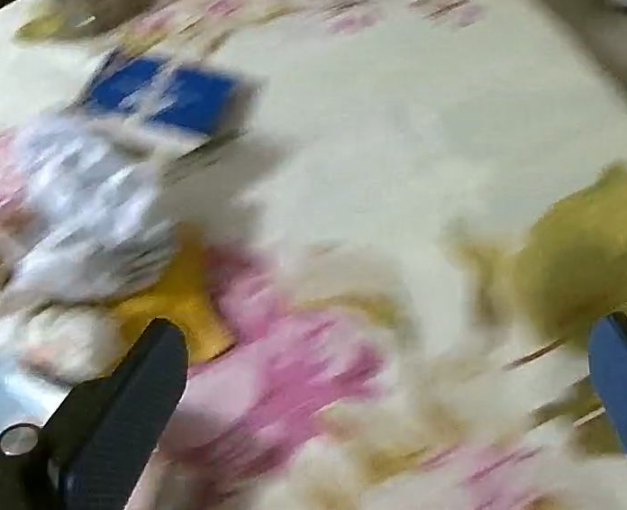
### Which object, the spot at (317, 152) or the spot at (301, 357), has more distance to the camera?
The spot at (317, 152)

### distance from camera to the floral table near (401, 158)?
10.9 inches

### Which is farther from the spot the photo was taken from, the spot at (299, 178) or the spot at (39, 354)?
The spot at (299, 178)

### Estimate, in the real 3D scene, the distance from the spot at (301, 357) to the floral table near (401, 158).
4.5 inches

